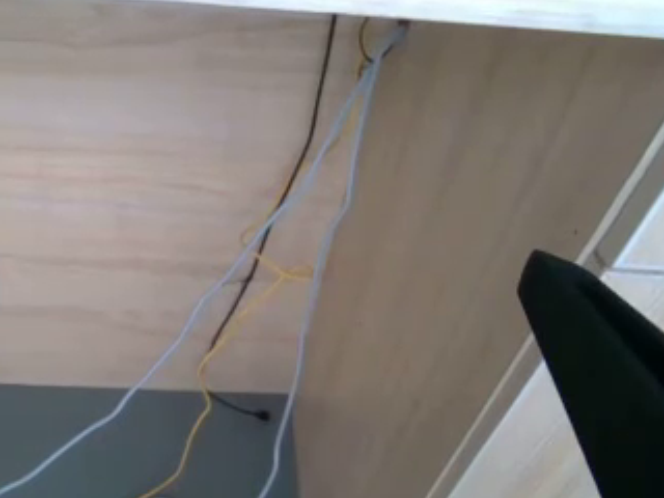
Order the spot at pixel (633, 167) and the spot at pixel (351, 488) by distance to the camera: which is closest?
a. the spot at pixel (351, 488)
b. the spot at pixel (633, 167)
b
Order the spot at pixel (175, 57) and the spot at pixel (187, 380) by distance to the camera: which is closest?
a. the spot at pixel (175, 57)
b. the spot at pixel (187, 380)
a
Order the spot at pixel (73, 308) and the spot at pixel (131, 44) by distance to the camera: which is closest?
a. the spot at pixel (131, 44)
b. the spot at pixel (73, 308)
a
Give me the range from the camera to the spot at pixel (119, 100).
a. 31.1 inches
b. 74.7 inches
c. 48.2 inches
a
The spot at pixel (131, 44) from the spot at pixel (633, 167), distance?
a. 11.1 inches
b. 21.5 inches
b
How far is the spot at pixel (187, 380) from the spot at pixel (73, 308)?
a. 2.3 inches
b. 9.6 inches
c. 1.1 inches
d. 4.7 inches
b
